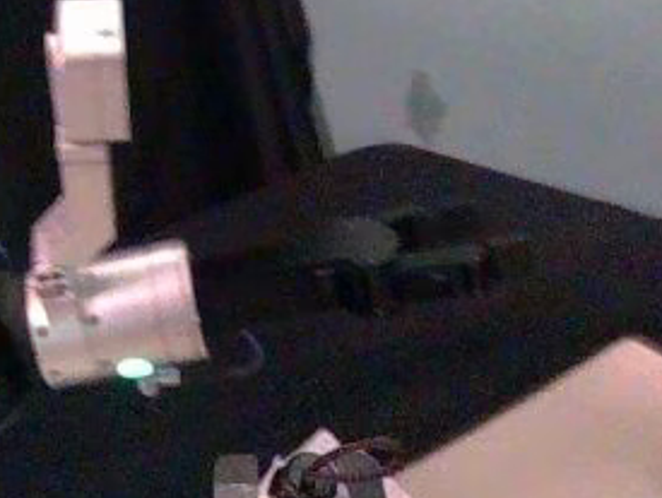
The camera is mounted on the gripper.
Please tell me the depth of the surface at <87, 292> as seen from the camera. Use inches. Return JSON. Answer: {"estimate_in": 16.2}
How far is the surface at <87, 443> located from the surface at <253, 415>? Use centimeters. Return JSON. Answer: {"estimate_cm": 10.6}
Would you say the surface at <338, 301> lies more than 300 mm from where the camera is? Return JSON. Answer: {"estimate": true}
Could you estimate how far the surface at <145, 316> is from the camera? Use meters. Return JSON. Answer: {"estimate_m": 0.416}
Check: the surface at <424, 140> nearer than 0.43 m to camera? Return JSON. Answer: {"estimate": false}
